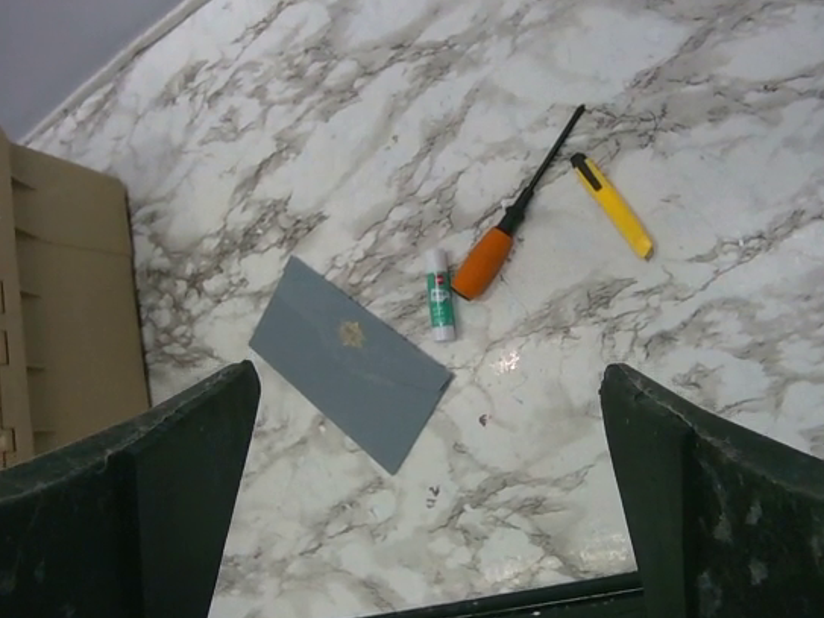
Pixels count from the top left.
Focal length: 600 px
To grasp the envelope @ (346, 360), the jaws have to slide left.
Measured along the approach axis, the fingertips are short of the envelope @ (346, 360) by 248 millimetres.
